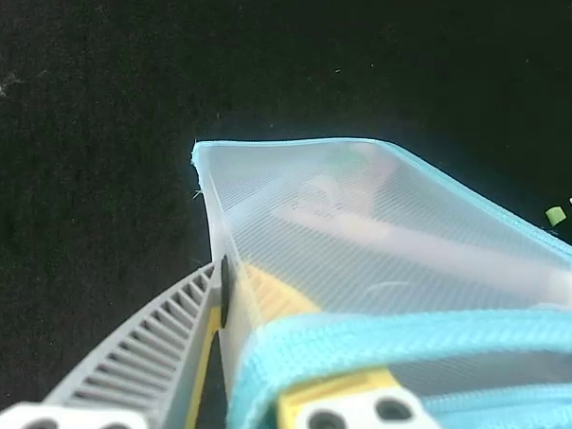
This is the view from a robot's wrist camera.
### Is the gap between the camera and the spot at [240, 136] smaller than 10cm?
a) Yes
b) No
b

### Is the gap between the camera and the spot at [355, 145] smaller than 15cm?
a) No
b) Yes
a

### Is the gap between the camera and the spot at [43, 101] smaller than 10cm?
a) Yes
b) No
b

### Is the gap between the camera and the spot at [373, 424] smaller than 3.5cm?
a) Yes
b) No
b

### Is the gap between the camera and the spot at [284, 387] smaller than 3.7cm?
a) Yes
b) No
b

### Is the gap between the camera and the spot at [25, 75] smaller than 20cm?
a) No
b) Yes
a

